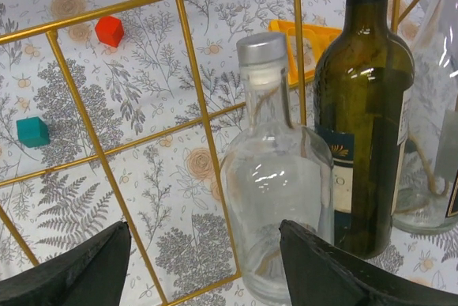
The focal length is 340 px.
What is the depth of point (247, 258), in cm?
30.8
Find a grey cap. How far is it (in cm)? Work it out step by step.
Location: (262, 47)
Edges: (238, 52), (286, 44)
Apparent size = sqrt((286 - 238)^2 + (52 - 44)^2) = 49 px
Real size: about 3.1 cm
Distance = focal length * real size / apparent size = 340 * 3.1 / 49 = 21.5 cm
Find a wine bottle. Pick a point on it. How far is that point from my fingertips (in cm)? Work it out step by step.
Where the fingertips would meet: pixel (204, 227), depth: about 14.9 cm
Wine bottle: pixel (364, 73), depth: about 24.8 cm
Forward = object depth - fingertip depth = 24.8 - 14.9 = 9.9 cm
Right of the fingertips: about 11.6 cm
Down from the fingertips: about -10.0 cm
Distance = sqrt(forward^2 + right^2 + down^2) = sqrt(9.9^2 + 11.6^2 + (-10.0)^2) = 18.2 cm
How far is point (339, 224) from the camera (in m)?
0.323
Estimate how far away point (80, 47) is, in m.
0.439
